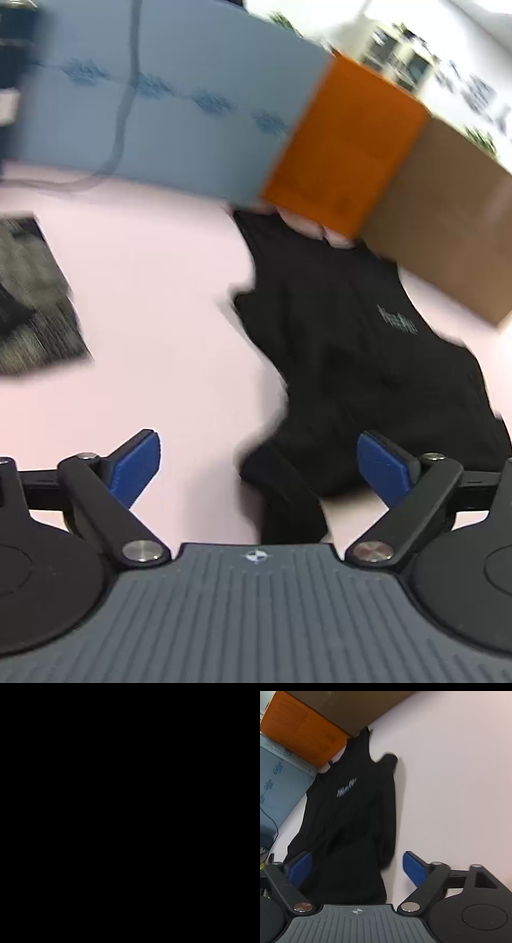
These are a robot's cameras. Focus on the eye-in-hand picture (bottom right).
I'd like to know which is nearer the camera: the spot at (349, 802) or the spot at (477, 824). the spot at (477, 824)
Determine whether the spot at (414, 865) is positioned at a distance of less than 20 centimeters from the camera. yes
Check whether the distance from the camera to the spot at (504, 813) exceeds 6 centimeters. yes
Determine the distance from the spot at (504, 813) to the spot at (477, 824). Answer in cm. 3 centimeters
